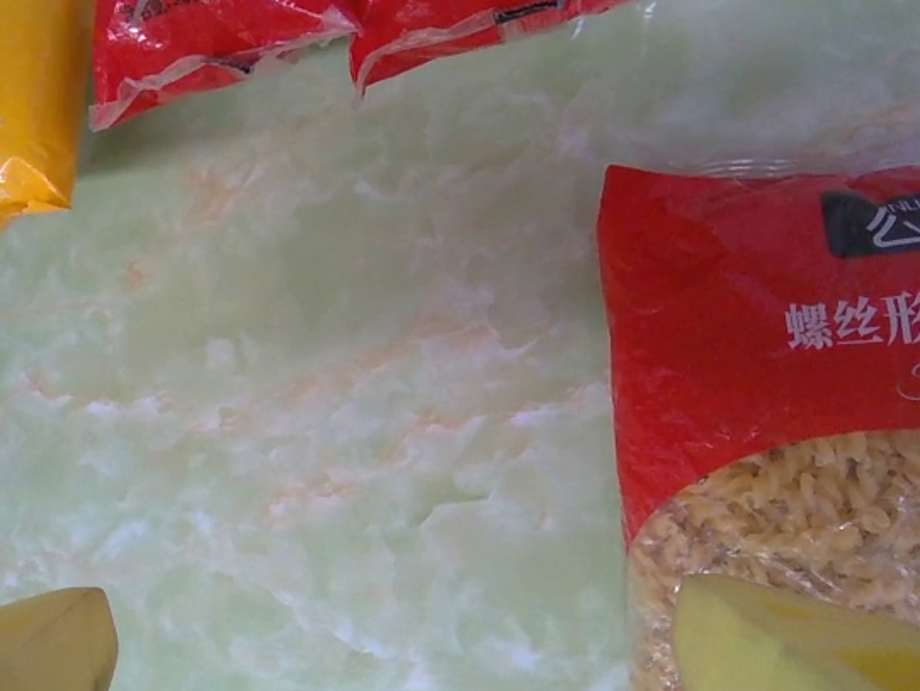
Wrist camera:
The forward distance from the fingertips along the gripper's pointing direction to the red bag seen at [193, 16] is 123 mm.
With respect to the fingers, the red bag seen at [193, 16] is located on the left.
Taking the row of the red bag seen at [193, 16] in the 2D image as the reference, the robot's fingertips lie below it.
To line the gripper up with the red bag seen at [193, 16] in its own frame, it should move 51 mm left and 80 mm up.
